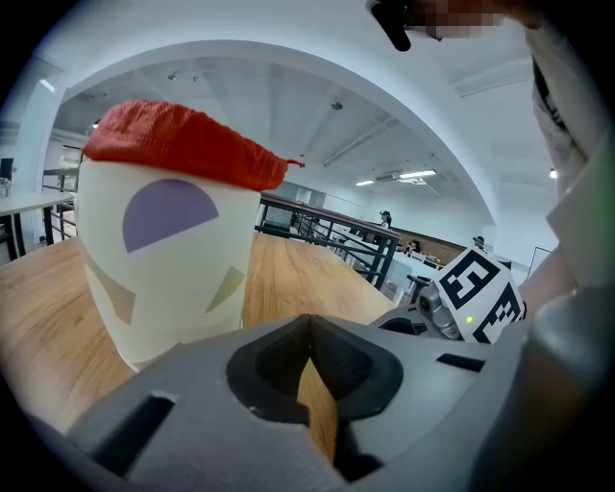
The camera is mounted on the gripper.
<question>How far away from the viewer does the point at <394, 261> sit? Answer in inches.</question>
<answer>54.7 inches.</answer>
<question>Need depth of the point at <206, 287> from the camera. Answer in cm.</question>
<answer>8.7 centimeters.</answer>
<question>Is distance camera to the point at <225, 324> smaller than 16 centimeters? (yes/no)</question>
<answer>Yes.</answer>
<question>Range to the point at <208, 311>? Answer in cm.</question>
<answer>9.2 centimeters.</answer>
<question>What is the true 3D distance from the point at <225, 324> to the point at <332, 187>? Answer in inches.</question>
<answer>260.7 inches.</answer>
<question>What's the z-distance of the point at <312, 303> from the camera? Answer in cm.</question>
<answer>31.3 centimeters.</answer>
